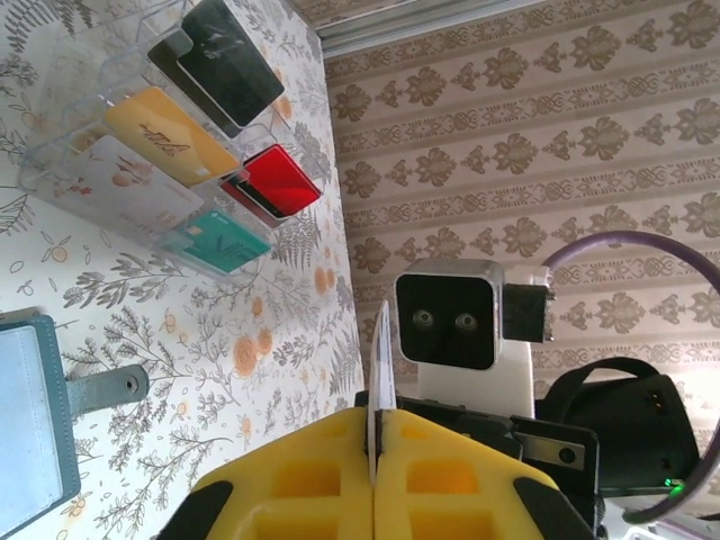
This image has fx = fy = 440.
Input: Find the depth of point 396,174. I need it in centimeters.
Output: Roughly 78.8 cm.
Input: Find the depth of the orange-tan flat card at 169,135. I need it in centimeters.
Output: Roughly 27.5 cm.
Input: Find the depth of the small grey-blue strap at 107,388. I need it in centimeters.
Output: Roughly 25.5 cm.
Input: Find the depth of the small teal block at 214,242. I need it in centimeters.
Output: Roughly 35.4 cm.
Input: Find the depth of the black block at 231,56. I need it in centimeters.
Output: Roughly 27.7 cm.
